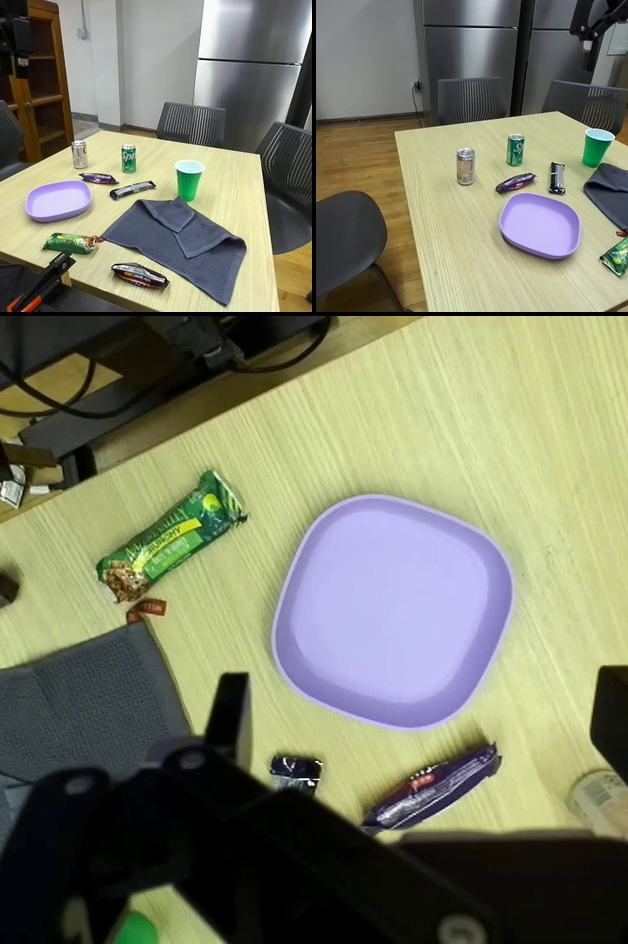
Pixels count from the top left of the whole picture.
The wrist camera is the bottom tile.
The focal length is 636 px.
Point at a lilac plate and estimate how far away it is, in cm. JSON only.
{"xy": [393, 614], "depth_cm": 54.7}
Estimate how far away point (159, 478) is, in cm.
52.1
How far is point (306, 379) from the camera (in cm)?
50.3
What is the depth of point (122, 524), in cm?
52.9
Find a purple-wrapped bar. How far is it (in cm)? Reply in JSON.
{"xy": [434, 789], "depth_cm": 55.8}
